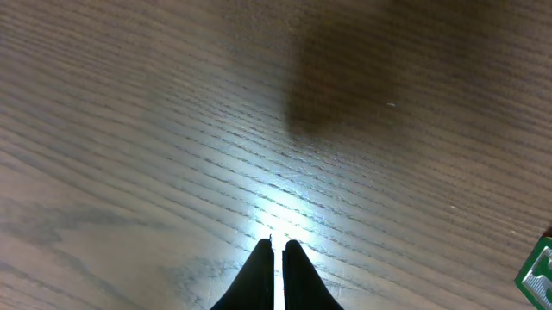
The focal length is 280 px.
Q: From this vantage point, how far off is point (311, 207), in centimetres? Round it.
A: 14 centimetres
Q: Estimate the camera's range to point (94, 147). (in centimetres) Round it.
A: 15 centimetres
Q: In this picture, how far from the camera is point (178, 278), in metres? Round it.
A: 0.16 metres
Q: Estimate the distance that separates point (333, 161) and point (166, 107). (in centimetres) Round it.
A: 8 centimetres
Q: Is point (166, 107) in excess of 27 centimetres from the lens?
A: No
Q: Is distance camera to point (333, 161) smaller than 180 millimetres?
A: Yes
